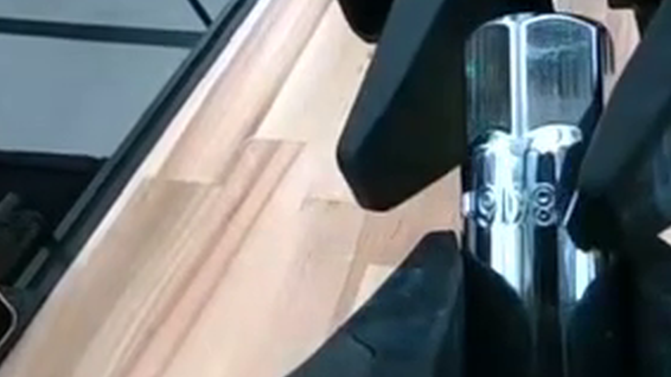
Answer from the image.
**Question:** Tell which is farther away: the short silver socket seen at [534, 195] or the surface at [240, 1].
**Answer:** surface at [240, 1]

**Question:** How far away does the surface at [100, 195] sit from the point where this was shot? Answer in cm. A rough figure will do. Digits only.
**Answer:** 42

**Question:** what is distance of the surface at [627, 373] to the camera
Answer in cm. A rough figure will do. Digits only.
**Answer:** 9

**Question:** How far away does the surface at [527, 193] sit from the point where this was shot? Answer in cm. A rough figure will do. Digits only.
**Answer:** 9

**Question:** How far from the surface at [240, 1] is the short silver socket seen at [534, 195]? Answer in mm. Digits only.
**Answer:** 476

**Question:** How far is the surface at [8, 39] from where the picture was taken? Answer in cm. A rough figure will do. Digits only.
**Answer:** 215

